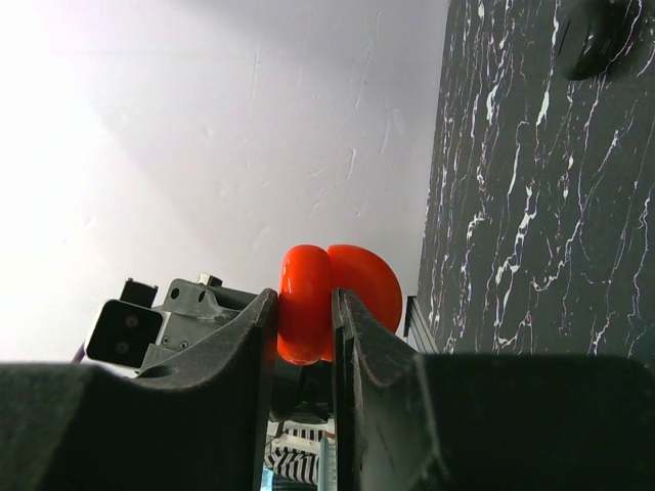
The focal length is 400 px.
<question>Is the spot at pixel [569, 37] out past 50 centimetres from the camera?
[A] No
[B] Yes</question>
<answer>[A]</answer>
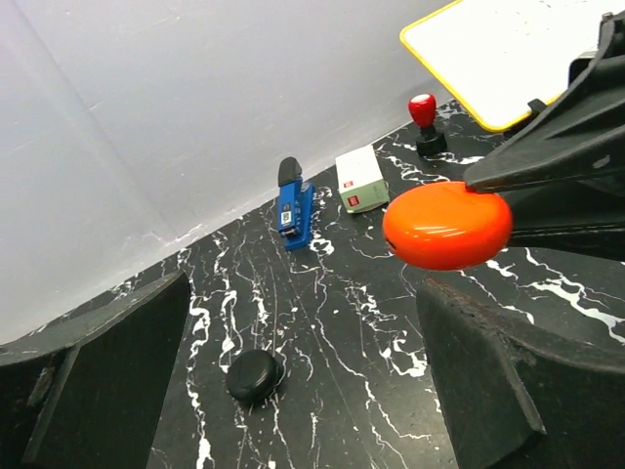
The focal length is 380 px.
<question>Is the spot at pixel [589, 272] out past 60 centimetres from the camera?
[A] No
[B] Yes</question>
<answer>[A]</answer>
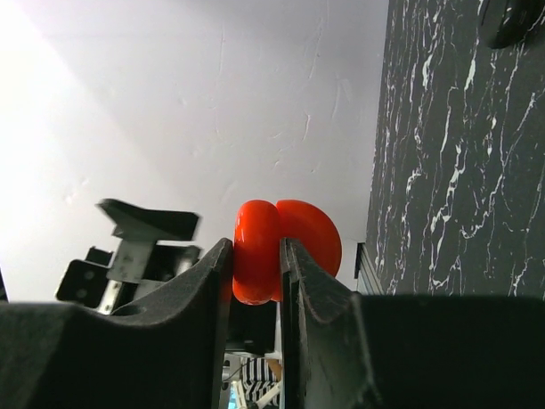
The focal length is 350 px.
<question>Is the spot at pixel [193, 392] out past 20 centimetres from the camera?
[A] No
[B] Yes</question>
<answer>[A]</answer>
